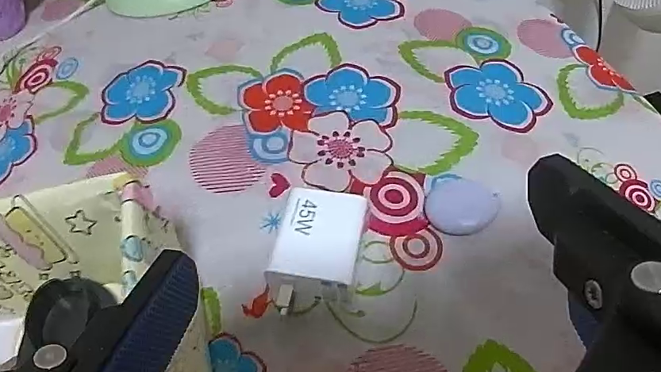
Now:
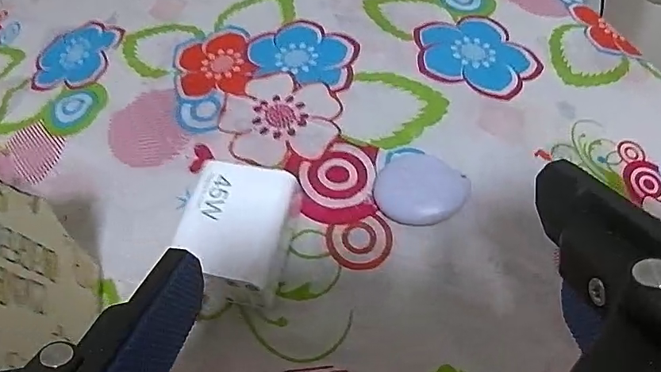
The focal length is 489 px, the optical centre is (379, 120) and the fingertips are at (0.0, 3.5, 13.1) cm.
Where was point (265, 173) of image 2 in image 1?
[339, 196]
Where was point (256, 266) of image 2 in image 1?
[343, 270]
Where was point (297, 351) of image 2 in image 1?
[375, 335]
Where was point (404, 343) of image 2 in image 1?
[457, 324]
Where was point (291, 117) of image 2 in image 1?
[350, 150]
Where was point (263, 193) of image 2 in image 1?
[344, 212]
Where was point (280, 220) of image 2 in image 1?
[358, 234]
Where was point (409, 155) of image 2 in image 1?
[450, 180]
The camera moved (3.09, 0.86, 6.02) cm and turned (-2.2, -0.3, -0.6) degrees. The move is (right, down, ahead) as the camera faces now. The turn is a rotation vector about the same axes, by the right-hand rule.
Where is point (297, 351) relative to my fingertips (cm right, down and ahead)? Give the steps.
Same point in image 1: (375, 335)
Lens distortion: too large to triangulate
Depth by eye: about 17.9 cm
Right of the camera: about -3.3 cm
Down from the camera: about 9.3 cm
Offset = (right, down, depth) - fingertips = (-3.3, 9.3, 17.9) - (0.0, 3.5, 13.1) = (-3.3, 5.8, 4.8) cm
Between the fingers? no
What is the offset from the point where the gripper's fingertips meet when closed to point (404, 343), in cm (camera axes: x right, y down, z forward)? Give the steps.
Same point in image 1: (457, 324)
Lens distortion: too large to triangulate
Depth by eye: about 18.2 cm
Right of the camera: about 1.0 cm
Down from the camera: about 8.9 cm
Offset = (right, down, depth) - fingertips = (1.0, 8.9, 18.2) - (0.0, 3.5, 13.1) = (1.0, 5.4, 5.1) cm
Between the fingers? no
